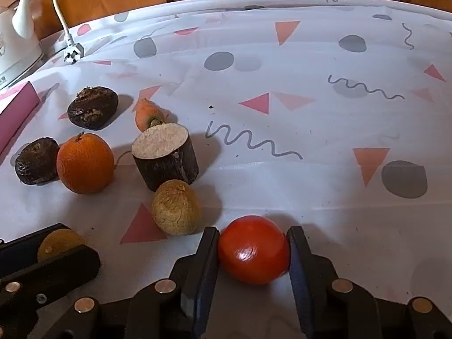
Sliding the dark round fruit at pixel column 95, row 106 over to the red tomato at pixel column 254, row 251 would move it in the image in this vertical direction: down.
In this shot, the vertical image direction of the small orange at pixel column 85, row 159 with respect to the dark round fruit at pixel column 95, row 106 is down.
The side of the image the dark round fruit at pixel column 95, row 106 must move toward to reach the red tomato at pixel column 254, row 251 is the right.
